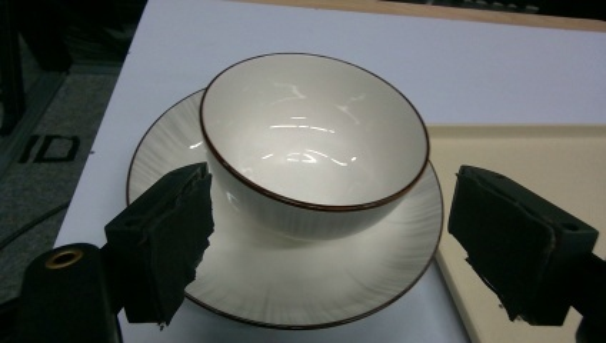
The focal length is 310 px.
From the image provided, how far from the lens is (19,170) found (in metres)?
0.905

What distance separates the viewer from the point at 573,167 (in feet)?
0.861

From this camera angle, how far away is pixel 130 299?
0.067 meters

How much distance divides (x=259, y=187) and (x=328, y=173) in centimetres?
10.2

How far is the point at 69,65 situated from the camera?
121.9 centimetres

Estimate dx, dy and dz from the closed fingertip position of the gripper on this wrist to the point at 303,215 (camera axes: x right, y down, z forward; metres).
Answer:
(-0.009, 0.010, 0.012)

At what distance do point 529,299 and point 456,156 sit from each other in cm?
20.0

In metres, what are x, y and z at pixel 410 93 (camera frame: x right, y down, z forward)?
(0.106, -0.077, 0.306)

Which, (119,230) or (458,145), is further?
(458,145)

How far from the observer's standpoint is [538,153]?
0.267 m

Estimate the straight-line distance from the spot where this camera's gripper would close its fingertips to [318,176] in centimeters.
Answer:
10.2

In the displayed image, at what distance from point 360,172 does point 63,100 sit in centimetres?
130.0

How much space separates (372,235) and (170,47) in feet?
0.845

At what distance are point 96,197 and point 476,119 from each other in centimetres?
31.7

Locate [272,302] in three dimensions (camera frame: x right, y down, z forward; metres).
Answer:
(-0.015, 0.064, 0.152)

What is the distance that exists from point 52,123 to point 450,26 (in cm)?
121.2

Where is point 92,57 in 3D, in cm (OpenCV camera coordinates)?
(-85.9, -46.4, 125.2)

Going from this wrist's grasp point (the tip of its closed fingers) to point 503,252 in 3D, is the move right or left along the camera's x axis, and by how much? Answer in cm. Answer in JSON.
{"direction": "right", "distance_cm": 4.0}

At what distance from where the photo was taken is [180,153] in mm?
200

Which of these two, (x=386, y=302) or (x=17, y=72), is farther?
(x=17, y=72)

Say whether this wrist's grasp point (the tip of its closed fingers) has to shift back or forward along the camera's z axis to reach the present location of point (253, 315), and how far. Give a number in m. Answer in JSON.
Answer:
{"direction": "forward", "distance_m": 0.024}

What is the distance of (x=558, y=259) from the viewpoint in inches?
2.54

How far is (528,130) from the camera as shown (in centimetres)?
27.5

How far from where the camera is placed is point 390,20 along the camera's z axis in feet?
1.337

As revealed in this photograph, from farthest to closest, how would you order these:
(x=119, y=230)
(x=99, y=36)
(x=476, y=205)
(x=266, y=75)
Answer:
(x=99, y=36) > (x=266, y=75) > (x=476, y=205) > (x=119, y=230)

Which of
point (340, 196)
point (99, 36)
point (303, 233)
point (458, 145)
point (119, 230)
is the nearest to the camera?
point (119, 230)

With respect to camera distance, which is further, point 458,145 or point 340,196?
point 458,145
